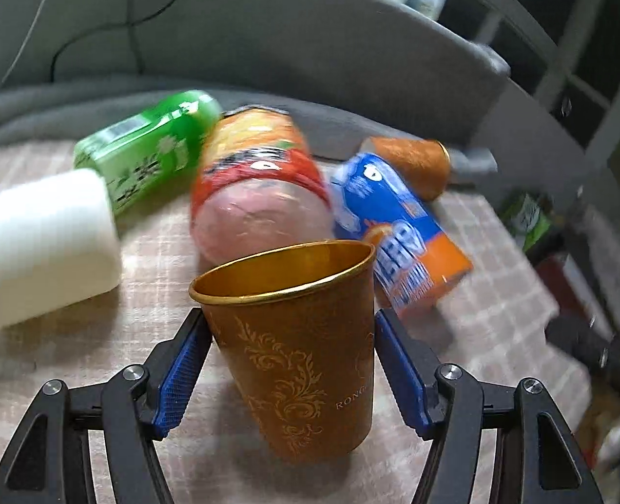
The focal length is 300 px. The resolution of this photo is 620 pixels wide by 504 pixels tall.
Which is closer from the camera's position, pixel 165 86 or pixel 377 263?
pixel 377 263

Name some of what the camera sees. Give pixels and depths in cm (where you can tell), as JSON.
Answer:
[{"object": "white cup", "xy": [33, 247]}, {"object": "orange paper cup", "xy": [299, 350], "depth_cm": 8.8}, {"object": "green bottle", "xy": [143, 150], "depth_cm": 16.8}, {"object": "red-labelled bottle", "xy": [260, 184], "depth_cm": 14.0}]

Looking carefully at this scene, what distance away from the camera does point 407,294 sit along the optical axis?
18.4cm

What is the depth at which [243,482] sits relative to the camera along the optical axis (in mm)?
114

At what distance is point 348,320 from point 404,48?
0.335 meters

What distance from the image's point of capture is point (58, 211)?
101 mm

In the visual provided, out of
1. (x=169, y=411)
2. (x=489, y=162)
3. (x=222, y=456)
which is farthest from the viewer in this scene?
(x=489, y=162)

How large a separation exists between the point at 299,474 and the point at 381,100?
0.383m

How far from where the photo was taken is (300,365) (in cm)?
9.0

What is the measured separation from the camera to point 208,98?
0.687ft

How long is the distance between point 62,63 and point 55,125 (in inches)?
2.88

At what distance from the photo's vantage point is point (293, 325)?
3.34 inches

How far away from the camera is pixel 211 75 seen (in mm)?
260

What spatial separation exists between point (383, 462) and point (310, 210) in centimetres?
15.1

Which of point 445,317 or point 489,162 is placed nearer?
point 445,317

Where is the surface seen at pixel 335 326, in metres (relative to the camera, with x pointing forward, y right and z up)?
(0.090, 0.008, -0.023)

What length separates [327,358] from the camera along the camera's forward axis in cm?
9.2

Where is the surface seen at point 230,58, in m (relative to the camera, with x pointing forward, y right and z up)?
(0.252, -0.079, 0.196)
